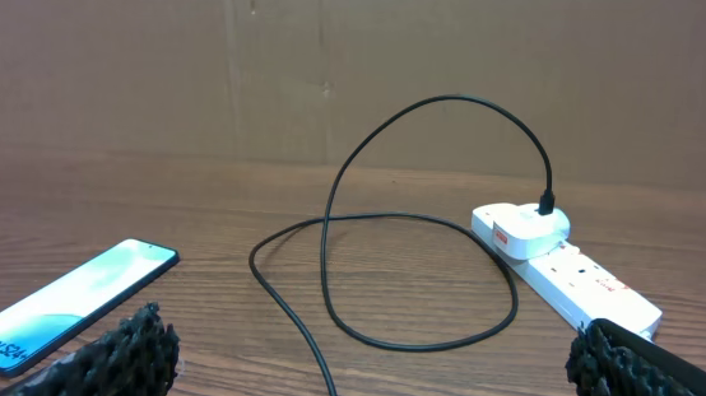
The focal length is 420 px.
If I wanted my jaws lined up with the phone, how far would I slide sideways? Reply in plain English.
11 inches left, more or less.

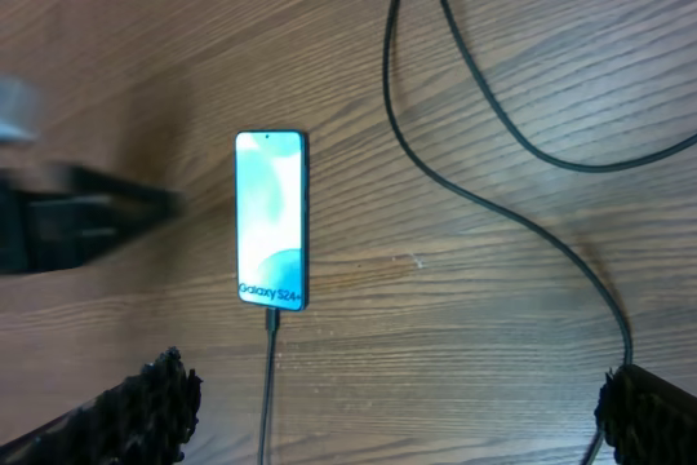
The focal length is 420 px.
If I wanted my jaws lined up with the phone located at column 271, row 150, how far would I slide sideways? Reply in plain English.
5 inches left, more or less.

